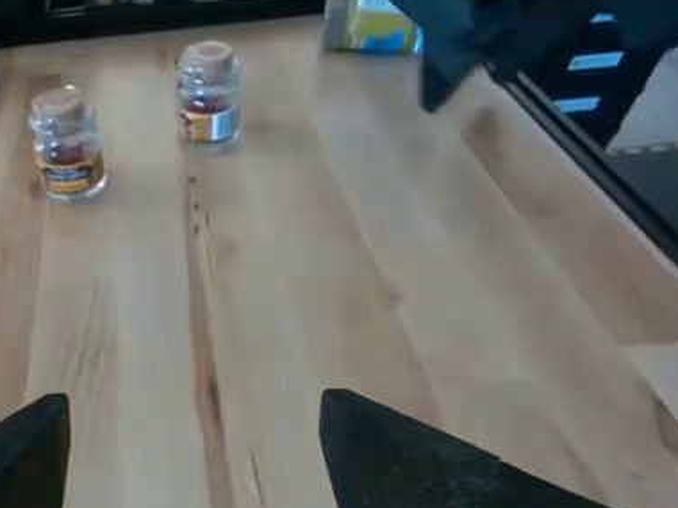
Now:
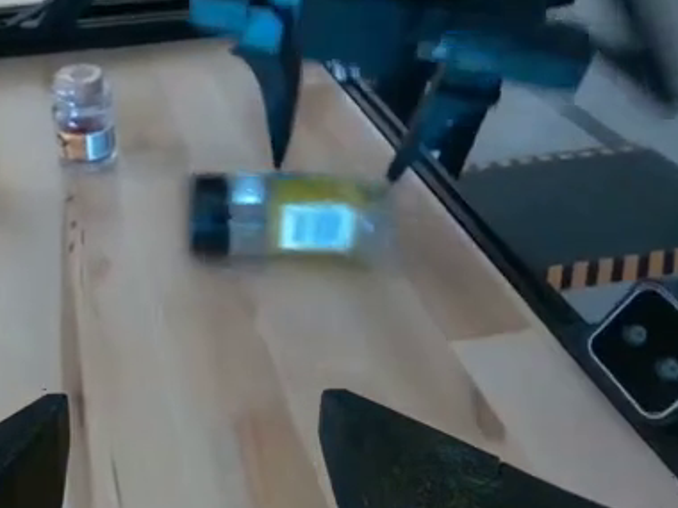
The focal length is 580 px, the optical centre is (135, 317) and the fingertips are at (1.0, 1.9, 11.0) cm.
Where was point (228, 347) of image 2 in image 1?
[368, 341]
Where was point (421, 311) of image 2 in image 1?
[587, 312]
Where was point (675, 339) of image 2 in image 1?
out of view
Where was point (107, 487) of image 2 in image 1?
[247, 479]
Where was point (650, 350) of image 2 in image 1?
out of view
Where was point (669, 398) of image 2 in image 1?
out of view
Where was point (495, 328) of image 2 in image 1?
[677, 335]
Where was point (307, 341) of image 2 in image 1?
[457, 340]
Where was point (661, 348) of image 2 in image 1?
out of view
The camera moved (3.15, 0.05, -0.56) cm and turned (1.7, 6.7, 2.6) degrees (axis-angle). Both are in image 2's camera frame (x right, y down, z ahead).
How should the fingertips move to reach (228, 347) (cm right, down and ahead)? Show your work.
Same point in image 1: (368, 341)
Lens distortion: small
Without the rotation = (368, 341) rotated by (-1.7, -6.7, -2.6) degrees = (294, 348)
Parallax in x = 294 − 228 = 66 px
Pixels from centre = 294 − 135 = 159 px
Depth = (focal length × move right − pixels from centre × move ahead) ÷ parallax = (580 × 3.15 − 159 × (-0.56)) ÷ 66 = (1827 − (-89.04)) ÷ 66 = 1916.04 ÷ 66 = 29.0 cm
Right of the camera = (x − centre x) × depth ÷ focal length = (228 − 135) × 29.0 ÷ 580 = 4.7 cm
Down from the camera = (y − centre y) × depth ÷ focal length = (347 − 317) × 29.0 ÷ 580 = 1.5 cm
From the fingertips = (right, down, depth) − fingertips = (4.7, 1.5, 29.0) − (1.0, 1.9, 11.0) = (3.7, -0.4, 18.0) cm
Between the fingers? no
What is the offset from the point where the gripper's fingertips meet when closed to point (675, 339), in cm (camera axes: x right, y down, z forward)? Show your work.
Same point in image 1: out of view, so can't triangulate
Depth ≈ 21.9 cm
Right of the camera ≈ 20.7 cm
Down from the camera ≈ 0.9 cm
From the fingertips = (right, down, depth) − fingertips = (20.7, 0.9, 21.9) − (1.0, 1.9, 11.0) = (19.7, -1.0, 10.9) cm
Between the fingers? no
